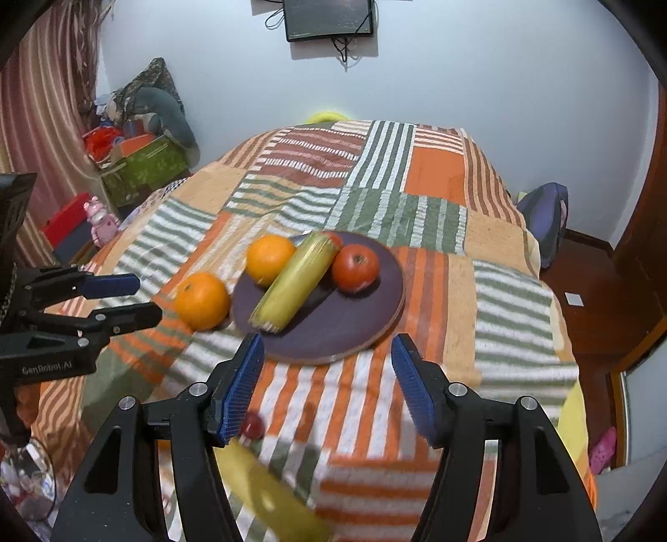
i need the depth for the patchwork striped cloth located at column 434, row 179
421 mm.
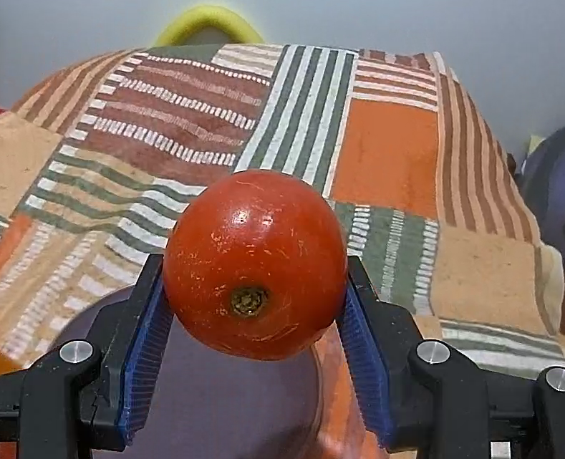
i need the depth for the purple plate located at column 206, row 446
252 mm.
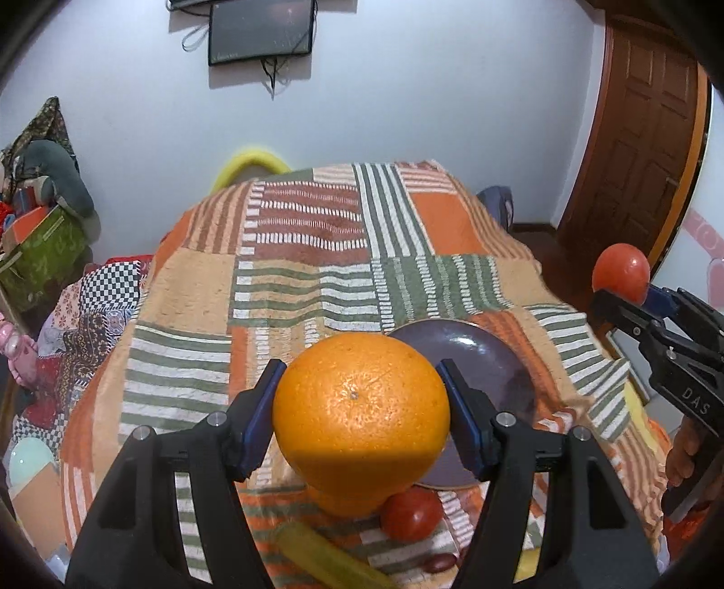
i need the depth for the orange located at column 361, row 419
76 mm.
